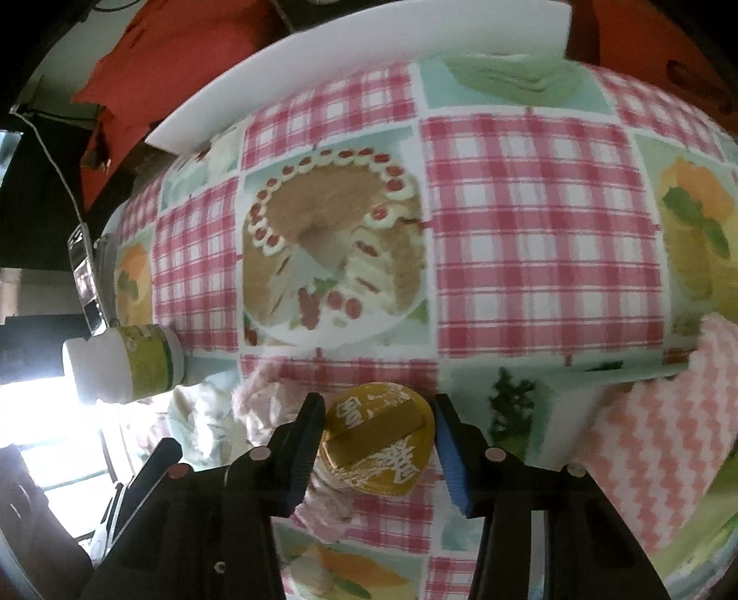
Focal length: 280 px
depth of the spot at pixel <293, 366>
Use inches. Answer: About 6.0 in.
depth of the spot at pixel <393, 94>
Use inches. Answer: About 4.8 in.
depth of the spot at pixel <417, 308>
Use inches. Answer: About 5.0 in.
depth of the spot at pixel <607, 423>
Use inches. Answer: About 3.4 in.
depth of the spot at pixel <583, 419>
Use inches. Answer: About 3.8 in.
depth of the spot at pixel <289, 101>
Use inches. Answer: About 5.8 in.
